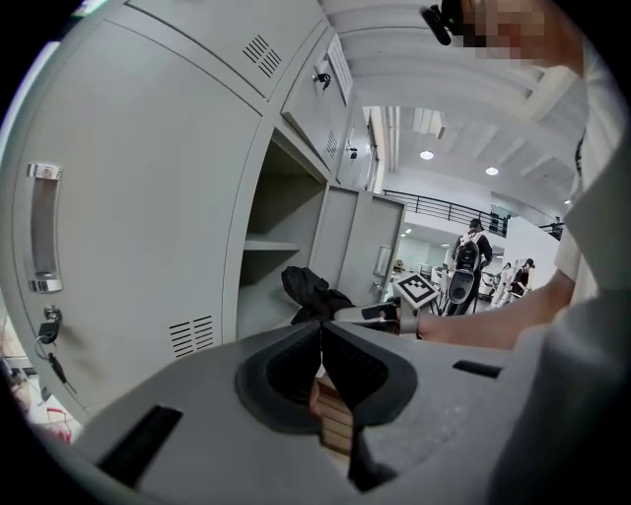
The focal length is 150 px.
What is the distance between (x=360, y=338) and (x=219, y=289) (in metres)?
0.21

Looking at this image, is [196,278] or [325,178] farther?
[325,178]

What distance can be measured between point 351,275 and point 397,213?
241mm

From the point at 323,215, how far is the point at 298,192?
12.9cm

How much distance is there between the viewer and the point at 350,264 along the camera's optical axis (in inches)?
17.41

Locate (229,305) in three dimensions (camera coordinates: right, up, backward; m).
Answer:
(-0.147, -0.090, -0.218)

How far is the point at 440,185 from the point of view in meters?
4.39

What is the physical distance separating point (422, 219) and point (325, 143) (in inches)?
239.00

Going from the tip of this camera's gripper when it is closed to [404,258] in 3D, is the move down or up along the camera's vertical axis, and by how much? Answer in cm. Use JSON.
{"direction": "down", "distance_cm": 25.3}

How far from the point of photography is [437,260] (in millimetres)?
4953

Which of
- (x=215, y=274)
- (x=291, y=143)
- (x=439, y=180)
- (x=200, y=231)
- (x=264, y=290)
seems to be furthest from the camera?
(x=439, y=180)

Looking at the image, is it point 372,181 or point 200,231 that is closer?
point 200,231

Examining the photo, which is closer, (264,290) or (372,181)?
(264,290)

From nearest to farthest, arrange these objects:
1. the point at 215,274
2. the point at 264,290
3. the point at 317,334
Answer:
the point at 317,334 < the point at 215,274 < the point at 264,290

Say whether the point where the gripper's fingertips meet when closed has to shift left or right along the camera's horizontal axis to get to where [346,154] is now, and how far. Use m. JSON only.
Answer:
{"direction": "right", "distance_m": 0.095}

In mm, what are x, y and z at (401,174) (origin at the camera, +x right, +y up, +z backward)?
(3275, 3021, -4993)

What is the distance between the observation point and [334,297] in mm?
271

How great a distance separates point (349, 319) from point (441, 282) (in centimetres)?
300.9

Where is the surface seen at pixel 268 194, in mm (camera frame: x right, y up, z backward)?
(-191, 219, -541)

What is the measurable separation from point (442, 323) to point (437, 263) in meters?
6.57

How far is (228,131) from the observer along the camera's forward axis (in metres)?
0.14

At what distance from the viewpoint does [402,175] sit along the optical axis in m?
4.99

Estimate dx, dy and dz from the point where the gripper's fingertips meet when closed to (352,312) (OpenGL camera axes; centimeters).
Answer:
(5.0, -5.0, -12.8)

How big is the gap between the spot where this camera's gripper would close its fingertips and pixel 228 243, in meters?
0.17

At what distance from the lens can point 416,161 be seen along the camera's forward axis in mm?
4461

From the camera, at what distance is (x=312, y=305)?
11.18 inches

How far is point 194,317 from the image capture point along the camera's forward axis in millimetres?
164
